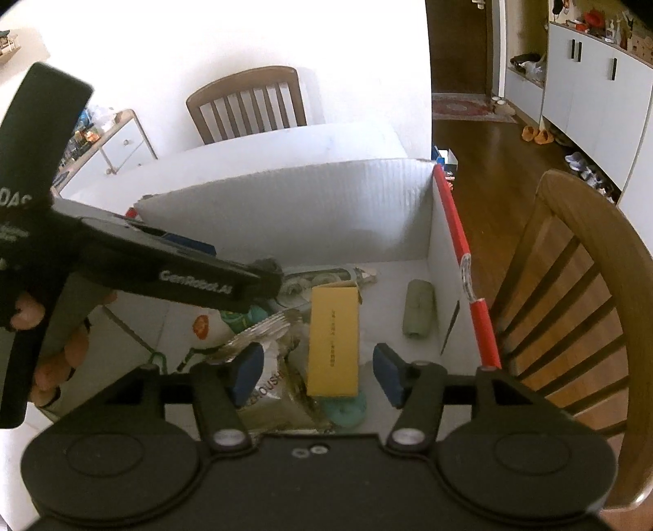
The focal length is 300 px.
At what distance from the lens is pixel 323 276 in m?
0.273

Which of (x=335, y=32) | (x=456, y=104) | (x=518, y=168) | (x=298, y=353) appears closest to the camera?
(x=298, y=353)

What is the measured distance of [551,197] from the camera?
332 mm

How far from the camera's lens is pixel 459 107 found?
2100 mm

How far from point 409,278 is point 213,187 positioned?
0.190 metres

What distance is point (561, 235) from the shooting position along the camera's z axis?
115.6 centimetres

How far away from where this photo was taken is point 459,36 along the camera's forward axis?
1799 millimetres

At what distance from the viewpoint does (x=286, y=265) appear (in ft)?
0.993

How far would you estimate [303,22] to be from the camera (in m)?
0.822

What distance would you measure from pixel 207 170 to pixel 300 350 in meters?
0.411

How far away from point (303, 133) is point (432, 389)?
0.518 m

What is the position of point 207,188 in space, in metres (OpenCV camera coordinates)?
(-0.096, -0.077, 0.238)

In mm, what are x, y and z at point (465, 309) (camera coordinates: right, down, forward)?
(75, 16, 144)

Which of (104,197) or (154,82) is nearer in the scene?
(104,197)

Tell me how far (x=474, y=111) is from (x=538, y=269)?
1.743 m

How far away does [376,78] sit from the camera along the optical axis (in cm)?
100.4

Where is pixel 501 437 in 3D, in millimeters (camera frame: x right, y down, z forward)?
(39, 34, 51)

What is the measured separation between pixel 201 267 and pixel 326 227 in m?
0.155

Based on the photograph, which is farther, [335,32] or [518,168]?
[518,168]

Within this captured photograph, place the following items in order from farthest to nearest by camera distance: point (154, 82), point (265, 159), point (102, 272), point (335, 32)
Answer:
1. point (154, 82)
2. point (335, 32)
3. point (265, 159)
4. point (102, 272)

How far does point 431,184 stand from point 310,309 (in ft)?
0.460

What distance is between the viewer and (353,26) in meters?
0.832

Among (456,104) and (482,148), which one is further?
(456,104)
